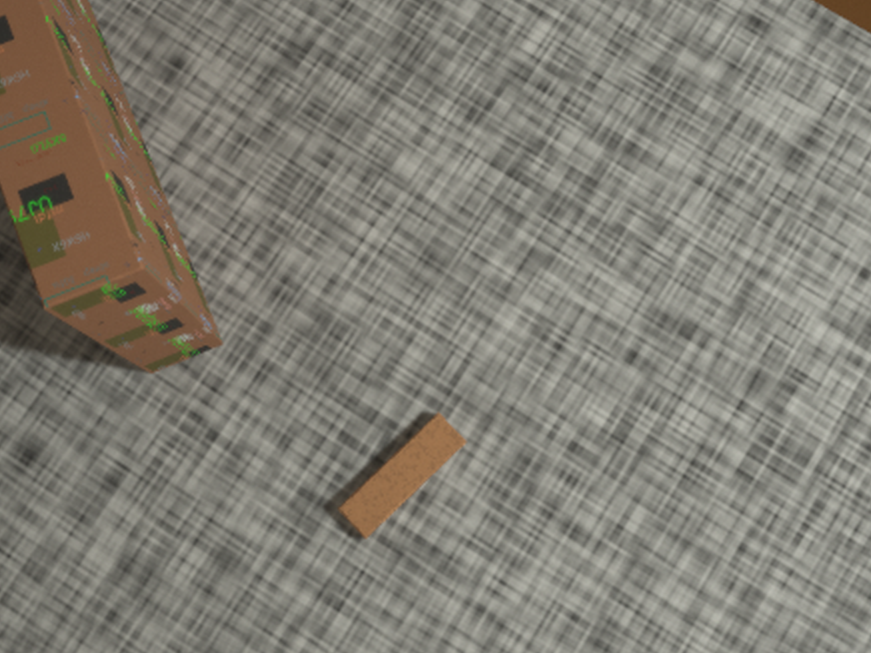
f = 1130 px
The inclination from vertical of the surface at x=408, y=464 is 90°.
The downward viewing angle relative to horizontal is 79°.
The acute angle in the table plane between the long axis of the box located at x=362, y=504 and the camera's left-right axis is 44°.
